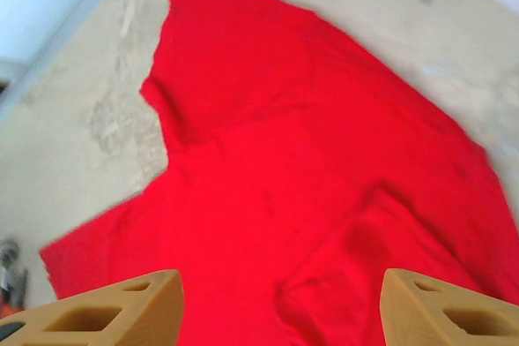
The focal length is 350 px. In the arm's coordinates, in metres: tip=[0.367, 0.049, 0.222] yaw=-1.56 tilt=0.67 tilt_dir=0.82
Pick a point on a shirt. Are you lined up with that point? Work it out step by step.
Shirt: at (291, 171)
Going straight down, the gripper lands at: (413, 197)
Gap right in the picture ~ -0.107 m
Gap up in the picture ~ 0.018 m
Picture right, in the arm's axes = (cos(yaw), sin(yaw)) = (cos(-1.56), sin(-1.56)) = (0.011, -1.000)
Picture up, in the arm's axes = (-sin(yaw), cos(yaw)) = (1.000, 0.011)
Move = gap right * picture right + gap up * picture up = -0.107 * (0.011, -1.000) + 0.018 * (1.000, 0.011) = (0.017, 0.107) m
Target = tip + move = (0.367, 0.049) + (0.017, 0.107) = (0.384, 0.156) m
Distance to move = sqrt(0.017**2 + 0.107**2) = 0.108 m
Lined up (within 0.02 m)? 0.108 >= 0.02, so no
